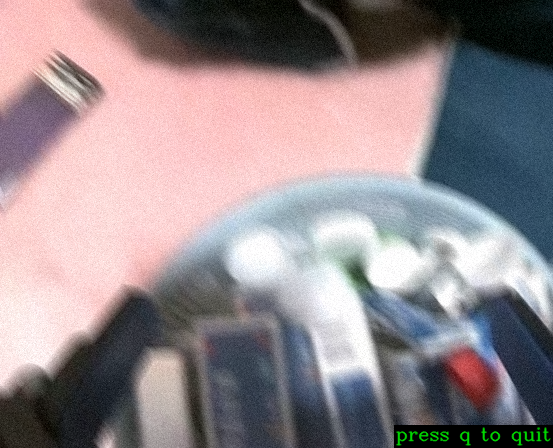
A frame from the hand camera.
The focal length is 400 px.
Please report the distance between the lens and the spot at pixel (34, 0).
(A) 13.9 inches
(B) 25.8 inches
A

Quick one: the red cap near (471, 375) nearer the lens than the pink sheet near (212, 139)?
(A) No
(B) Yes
B

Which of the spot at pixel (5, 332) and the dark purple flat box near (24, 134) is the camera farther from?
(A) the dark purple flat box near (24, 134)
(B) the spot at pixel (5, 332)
A

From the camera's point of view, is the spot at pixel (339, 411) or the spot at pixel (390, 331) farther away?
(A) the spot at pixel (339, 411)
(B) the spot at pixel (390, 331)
B

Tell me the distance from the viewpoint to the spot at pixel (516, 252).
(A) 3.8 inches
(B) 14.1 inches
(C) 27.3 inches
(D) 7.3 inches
D

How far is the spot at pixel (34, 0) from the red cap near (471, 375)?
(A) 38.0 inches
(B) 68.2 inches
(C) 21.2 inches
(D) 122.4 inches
C

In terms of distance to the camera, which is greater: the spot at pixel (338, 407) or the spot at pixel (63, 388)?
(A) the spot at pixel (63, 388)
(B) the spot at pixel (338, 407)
B

